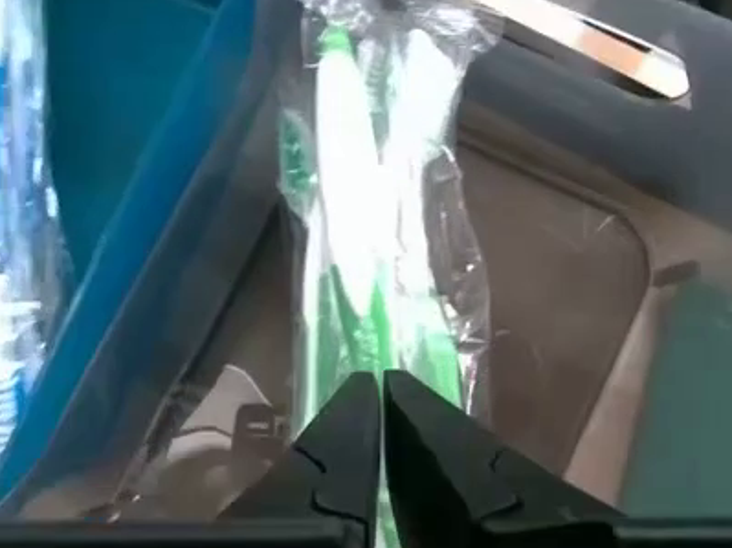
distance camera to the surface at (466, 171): 8 inches.
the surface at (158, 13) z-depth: 8 inches.
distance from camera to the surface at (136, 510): 7 inches.
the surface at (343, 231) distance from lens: 5 inches.
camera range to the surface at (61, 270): 6 inches.
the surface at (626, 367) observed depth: 8 inches.
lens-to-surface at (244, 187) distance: 8 inches.
